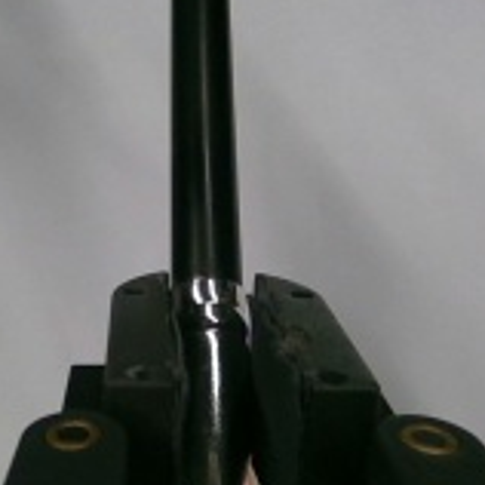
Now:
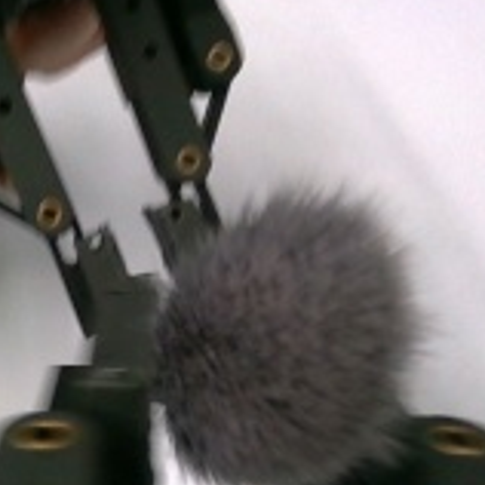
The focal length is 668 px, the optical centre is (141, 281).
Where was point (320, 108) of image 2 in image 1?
out of view
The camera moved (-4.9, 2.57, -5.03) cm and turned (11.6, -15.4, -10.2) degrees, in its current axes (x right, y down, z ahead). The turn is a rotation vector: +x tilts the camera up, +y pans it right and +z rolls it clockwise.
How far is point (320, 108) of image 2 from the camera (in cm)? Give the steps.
Match in image 1: out of view, so can't triangulate
Estimated depth ~ 32.5 cm
